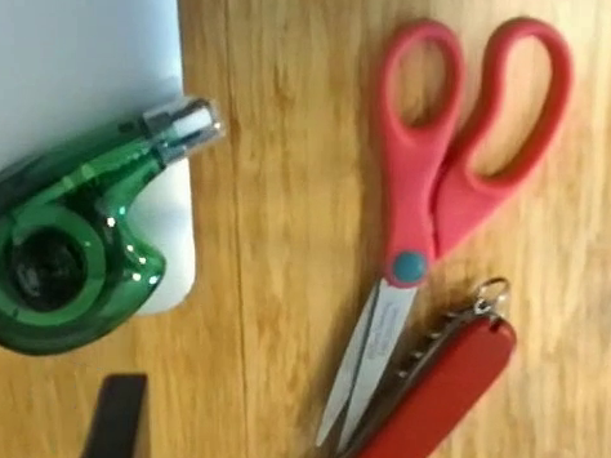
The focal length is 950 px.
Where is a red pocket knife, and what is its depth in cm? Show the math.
Pixel: (453, 370)
Endpoints: (389, 390), (443, 438)
Size in pixels = √((443 - 389)² + (438 - 390)²) = 72 px
Real size ≈ 2.2 cm
Distance from the camera = focal length × real size / size in pixels = 950 × 2.2 / 72 = 29.0 cm
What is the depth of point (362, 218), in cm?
27.4
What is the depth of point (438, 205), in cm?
26.5
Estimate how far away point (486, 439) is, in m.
0.301
